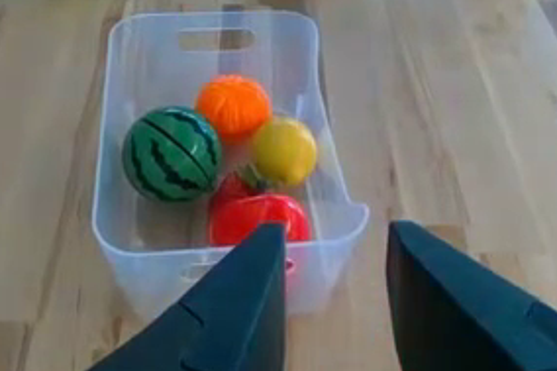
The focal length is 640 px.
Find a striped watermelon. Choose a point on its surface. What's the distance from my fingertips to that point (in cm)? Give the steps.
Where the fingertips would meet: at (341, 249), depth: about 10.9 cm
Striped watermelon: at (169, 150), depth: about 38.6 cm
Forward = object depth - fingertip depth = 38.6 - 10.9 = 27.7 cm
Right of the fingertips: about -7.7 cm
Down from the fingertips: about -1.3 cm
Total distance = sqrt(forward^2 + right^2 + down^2) = sqrt(27.7^2 + (-7.7)^2 + (-1.3)^2) = 28.8 cm
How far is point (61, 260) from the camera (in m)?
0.377
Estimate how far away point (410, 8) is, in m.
0.600
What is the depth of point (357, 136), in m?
0.474
